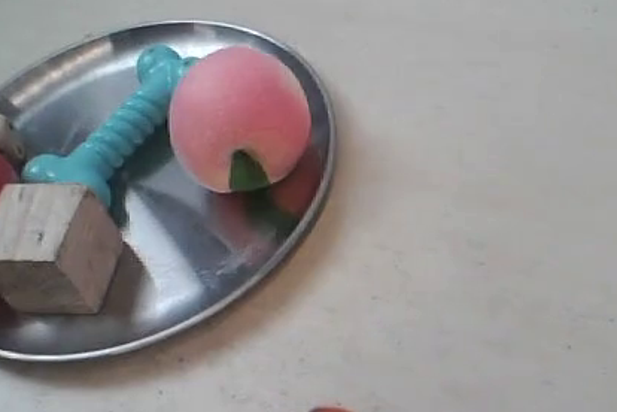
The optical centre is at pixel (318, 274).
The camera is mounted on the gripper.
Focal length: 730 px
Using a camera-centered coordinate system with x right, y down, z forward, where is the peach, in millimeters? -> -42, -82, 386
